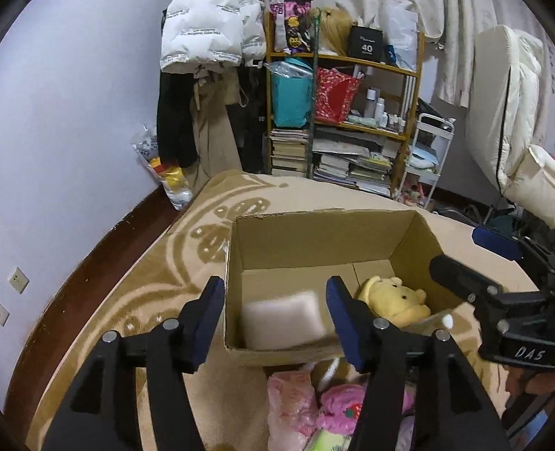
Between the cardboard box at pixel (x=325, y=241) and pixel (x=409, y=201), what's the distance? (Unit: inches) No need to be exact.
Roughly 41 in in a straight line.
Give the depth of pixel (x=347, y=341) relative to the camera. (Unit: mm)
About 77 mm.
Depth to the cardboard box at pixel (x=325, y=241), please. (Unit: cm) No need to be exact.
Depth: 28 cm.
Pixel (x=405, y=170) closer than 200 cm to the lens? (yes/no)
yes
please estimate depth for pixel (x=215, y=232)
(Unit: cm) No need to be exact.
It's roughly 40 cm from the lens.
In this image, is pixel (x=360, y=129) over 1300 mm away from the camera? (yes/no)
no
